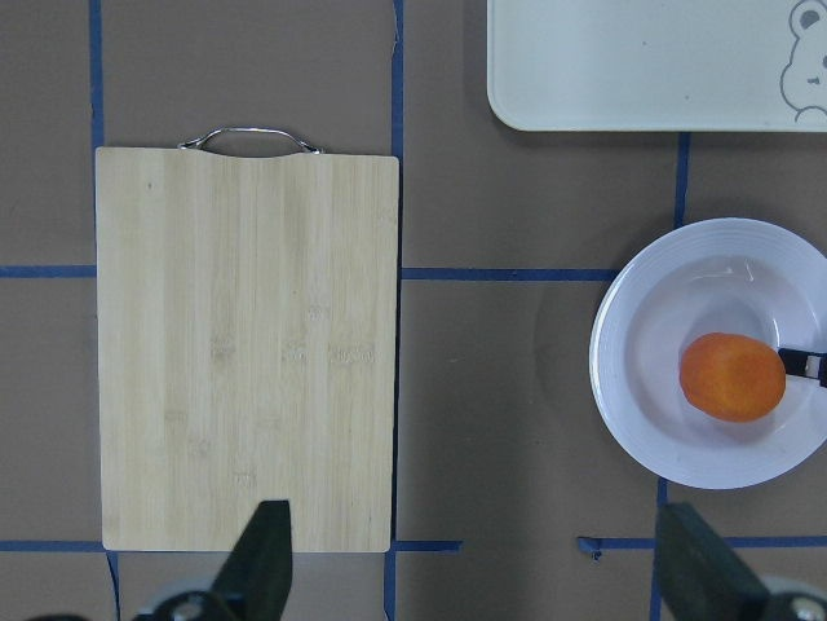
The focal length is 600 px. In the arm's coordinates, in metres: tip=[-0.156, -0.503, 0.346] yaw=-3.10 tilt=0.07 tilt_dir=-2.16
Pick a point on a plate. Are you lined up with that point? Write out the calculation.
Plate: pixel (725, 274)
Where the gripper would land: (417, 357)
Gap right in the image: about 0.257 m
Gap up in the image: about 0.066 m
Image right, in the arm's axes = (cos(yaw), sin(yaw)) = (cos(-3.10), sin(-3.10)) = (-0.999, -0.042)
Image up, in the arm's axes = (-sin(yaw), cos(yaw)) = (0.042, -0.999)
Move = gap right * image right + gap up * image up = 0.257 * (-0.999, -0.042) + 0.066 * (0.042, -0.999) = (-0.254, -0.077) m
Target = tip + move = (-0.156, -0.503) + (-0.254, -0.077) = (-0.410, -0.580) m
Distance to move = sqrt((-0.254)^2 + (-0.077)^2) = 0.265 m
Lined up (within 0.02 m)? 0.265 >= 0.02, so no
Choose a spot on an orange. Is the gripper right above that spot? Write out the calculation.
Orange: pixel (733, 375)
Where the gripper would land: (417, 357)
Gap right in the image: about 0.239 m
Gap up in the image: about -0.011 m
Image right, in the arm's axes = (cos(yaw), sin(yaw)) = (cos(-3.10), sin(-3.10)) = (-0.999, -0.042)
Image up, in the arm's axes = (-sin(yaw), cos(yaw)) = (0.042, -0.999)
Move = gap right * image right + gap up * image up = 0.239 * (-0.999, -0.042) + (-0.011) * (0.042, -0.999) = (-0.239, 0.001) m
Target = tip + move = (-0.156, -0.503) + (-0.239, 0.001) = (-0.395, -0.502) m
Distance to move = sqrt((-0.239)^2 + 0.001^2) = 0.239 m
Lined up (within 0.02 m)? 0.239 >= 0.02, so no
